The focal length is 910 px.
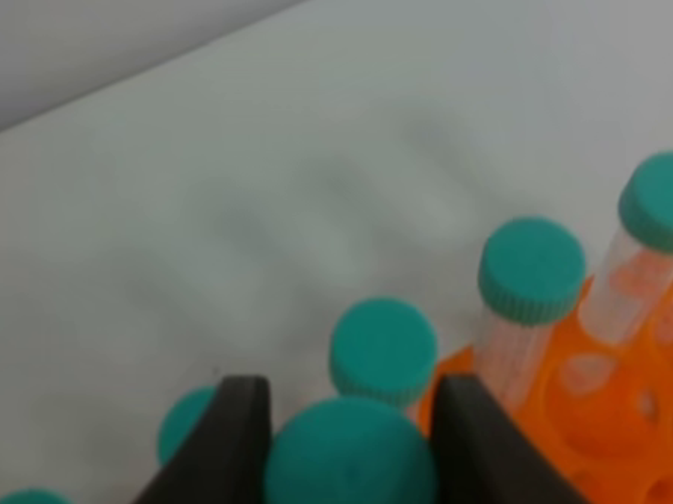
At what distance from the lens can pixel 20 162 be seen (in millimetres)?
357

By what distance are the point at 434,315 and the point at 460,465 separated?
0.728 feet

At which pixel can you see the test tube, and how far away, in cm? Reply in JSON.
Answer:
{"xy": [350, 483], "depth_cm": 10.2}

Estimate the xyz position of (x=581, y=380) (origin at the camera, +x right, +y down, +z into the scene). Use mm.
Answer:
(69, 36, 261)

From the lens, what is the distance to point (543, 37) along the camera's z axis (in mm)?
389

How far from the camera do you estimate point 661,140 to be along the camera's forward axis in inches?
14.23

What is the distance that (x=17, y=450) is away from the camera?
11.78 inches

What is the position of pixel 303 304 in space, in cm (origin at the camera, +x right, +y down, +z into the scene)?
(-1.2, 1.9, 32.5)

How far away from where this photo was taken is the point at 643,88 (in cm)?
37.4

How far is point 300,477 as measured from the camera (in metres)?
0.10

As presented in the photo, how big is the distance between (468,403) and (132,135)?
279mm

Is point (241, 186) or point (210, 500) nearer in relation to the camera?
point (210, 500)

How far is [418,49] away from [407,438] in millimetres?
300

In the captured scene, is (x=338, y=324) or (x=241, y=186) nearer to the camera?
(x=338, y=324)

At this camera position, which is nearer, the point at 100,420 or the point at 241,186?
the point at 100,420

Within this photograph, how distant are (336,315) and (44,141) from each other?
0.14 m

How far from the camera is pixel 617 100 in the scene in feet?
1.22

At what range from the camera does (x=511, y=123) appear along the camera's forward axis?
0.37 metres
